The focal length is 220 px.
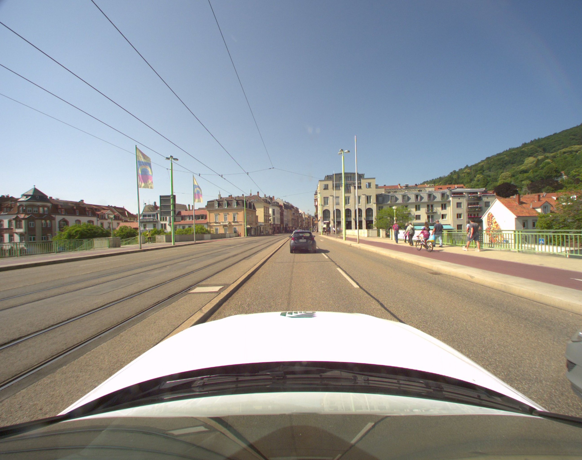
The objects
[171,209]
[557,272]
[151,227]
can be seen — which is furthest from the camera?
[151,227]

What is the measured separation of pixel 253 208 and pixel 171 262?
60848 mm

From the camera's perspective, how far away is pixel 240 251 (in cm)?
1569

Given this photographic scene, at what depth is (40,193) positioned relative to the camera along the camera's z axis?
64.6 metres

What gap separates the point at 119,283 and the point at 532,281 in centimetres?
1107

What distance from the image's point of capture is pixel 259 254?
13.5m

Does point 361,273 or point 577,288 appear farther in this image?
point 361,273

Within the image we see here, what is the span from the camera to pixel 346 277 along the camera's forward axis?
6949mm

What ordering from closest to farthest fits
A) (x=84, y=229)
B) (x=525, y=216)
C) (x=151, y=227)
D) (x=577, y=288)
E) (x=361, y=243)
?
1. (x=577, y=288)
2. (x=361, y=243)
3. (x=525, y=216)
4. (x=84, y=229)
5. (x=151, y=227)

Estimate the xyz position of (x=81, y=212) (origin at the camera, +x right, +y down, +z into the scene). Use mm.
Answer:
(-74332, -5612, 75646)

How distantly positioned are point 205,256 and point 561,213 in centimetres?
3659

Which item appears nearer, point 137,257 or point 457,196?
point 137,257

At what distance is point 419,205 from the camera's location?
188ft

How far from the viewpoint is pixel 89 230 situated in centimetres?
5545

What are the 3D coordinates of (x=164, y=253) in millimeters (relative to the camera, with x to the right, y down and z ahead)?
(-10542, 1974, 17525)

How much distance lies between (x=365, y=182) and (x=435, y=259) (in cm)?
5223

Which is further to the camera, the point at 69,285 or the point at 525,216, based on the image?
the point at 525,216

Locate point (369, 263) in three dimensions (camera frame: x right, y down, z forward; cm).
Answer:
(330, 152, 960)

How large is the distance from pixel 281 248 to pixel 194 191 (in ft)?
68.6

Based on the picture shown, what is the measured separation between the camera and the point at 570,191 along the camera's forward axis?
80.5 ft

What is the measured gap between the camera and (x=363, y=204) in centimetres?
5807

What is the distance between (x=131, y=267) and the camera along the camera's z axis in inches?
376

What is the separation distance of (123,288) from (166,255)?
1148cm
